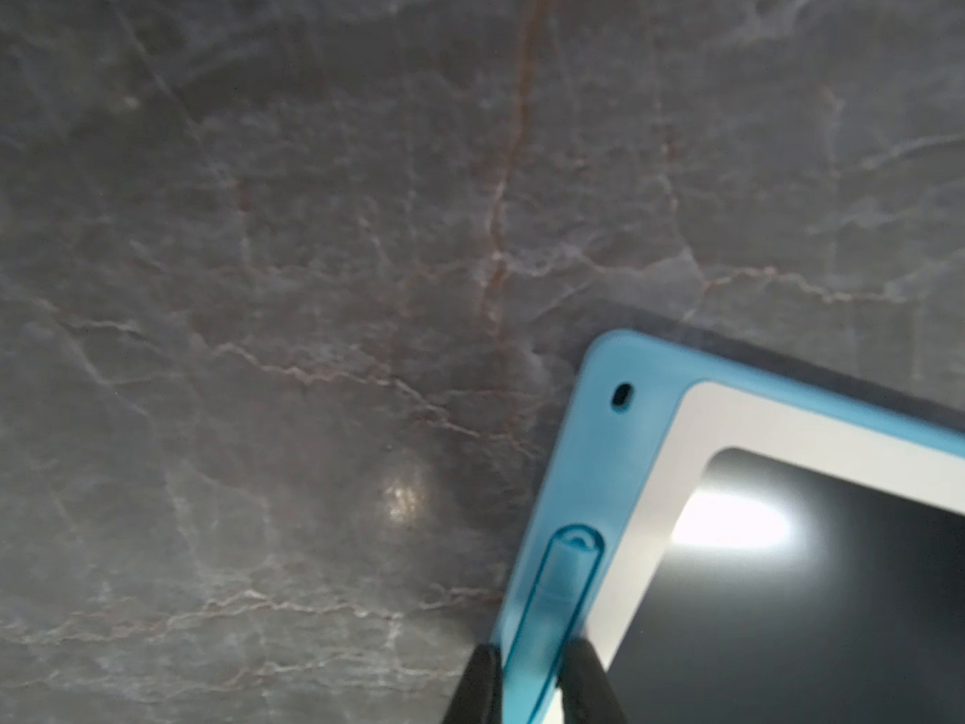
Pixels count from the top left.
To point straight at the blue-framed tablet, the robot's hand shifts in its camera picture up.
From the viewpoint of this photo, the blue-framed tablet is 9 cm away.
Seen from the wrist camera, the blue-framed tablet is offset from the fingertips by 7 cm right.
